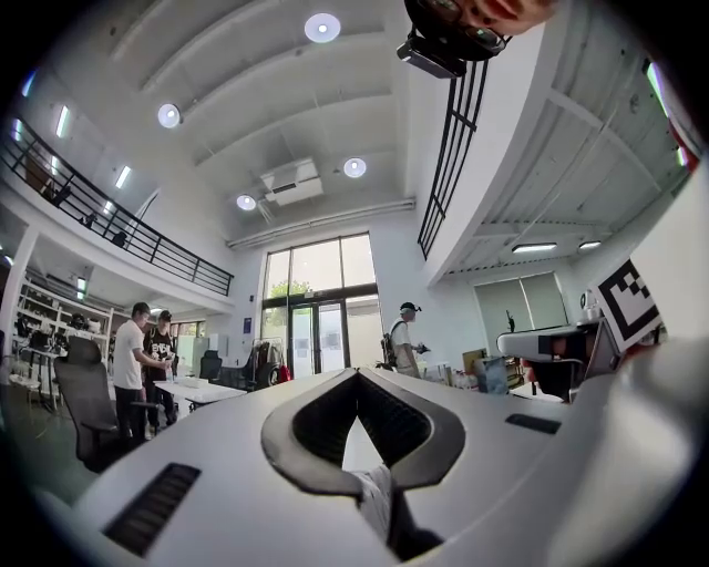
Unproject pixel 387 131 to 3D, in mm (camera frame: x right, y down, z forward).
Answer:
(881, -4205, 3536)

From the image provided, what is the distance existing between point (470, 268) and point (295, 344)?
5287mm

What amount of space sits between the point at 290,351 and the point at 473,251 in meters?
5.287

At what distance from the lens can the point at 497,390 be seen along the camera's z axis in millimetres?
2599

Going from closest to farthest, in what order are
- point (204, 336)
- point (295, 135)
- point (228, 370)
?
1. point (295, 135)
2. point (228, 370)
3. point (204, 336)

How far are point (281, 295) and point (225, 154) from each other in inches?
184.67

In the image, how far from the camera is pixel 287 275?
207.27 inches

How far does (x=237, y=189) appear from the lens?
14.878ft

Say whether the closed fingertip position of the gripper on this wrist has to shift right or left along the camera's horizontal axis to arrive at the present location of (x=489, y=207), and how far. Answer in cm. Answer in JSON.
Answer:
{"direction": "right", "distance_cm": 158.7}

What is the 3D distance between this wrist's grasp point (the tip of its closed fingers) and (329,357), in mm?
4693

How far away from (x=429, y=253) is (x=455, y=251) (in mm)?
1389

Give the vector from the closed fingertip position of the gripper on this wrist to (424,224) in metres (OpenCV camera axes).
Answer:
(1.731, -1.595, 3.728)

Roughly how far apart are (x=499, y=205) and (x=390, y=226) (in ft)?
10.880

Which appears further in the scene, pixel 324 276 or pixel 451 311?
pixel 324 276

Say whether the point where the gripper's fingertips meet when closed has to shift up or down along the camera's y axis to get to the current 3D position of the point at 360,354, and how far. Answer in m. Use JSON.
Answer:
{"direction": "down", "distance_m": 1.778}

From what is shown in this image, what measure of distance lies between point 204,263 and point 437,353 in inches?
280.18

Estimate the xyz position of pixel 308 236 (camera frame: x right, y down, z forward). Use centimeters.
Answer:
(-152.0, -165.3, 531.3)

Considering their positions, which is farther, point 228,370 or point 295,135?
point 228,370

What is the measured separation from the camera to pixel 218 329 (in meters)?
4.770

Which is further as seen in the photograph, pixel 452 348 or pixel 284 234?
pixel 284 234

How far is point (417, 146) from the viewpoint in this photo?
3.064 metres

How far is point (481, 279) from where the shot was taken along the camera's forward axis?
399.2 cm

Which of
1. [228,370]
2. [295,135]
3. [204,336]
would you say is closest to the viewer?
[295,135]

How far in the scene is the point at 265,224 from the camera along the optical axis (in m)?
5.483

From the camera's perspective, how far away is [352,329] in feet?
14.801

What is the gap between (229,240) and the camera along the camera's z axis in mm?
5201

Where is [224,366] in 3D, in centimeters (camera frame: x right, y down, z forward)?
(-408.4, 250.7, 419.6)
